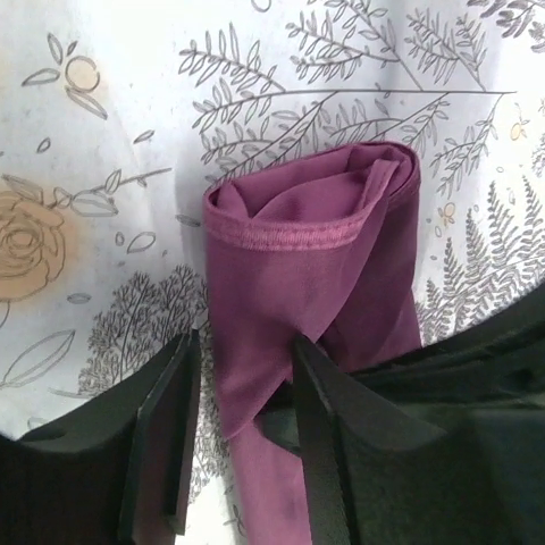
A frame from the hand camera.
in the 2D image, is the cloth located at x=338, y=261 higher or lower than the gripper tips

higher

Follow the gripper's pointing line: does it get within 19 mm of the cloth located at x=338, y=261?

nope

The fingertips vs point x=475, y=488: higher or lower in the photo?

higher

